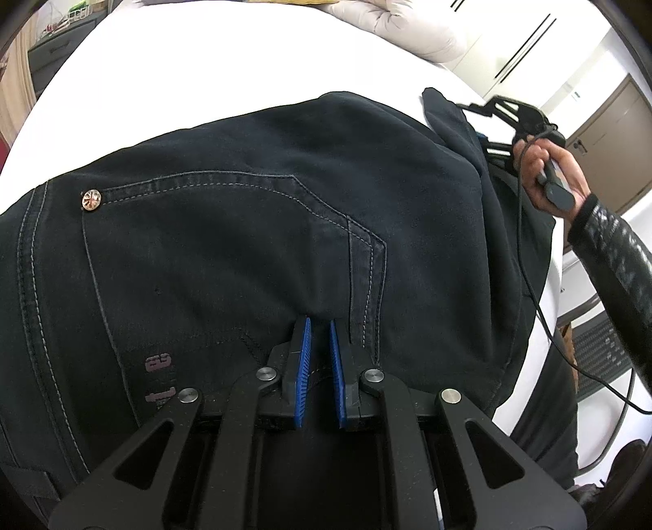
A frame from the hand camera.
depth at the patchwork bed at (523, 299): not visible
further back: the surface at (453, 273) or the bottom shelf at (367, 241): can't see any bottom shelf
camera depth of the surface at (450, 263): 16 centimetres
